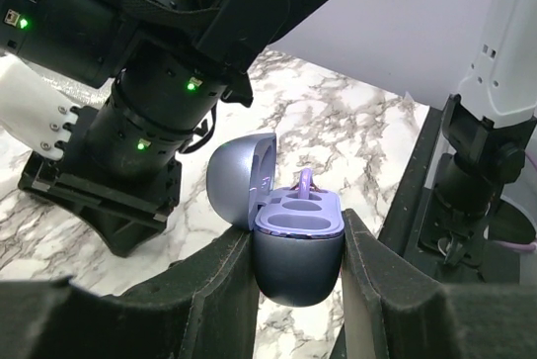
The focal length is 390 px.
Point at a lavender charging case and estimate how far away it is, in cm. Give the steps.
Pixel: (297, 231)
Endpoints: (238, 139), (329, 294)
Span in pixels = √((329 - 238)² + (294 - 139)²) = 180 px
Real span ≈ 5.3 cm
Distance from the camera = focal length × real span / span in pixels = 390 × 5.3 / 180 = 11.5 cm
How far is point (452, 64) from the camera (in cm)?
69.3
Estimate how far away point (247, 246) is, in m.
0.109
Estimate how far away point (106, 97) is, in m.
0.503
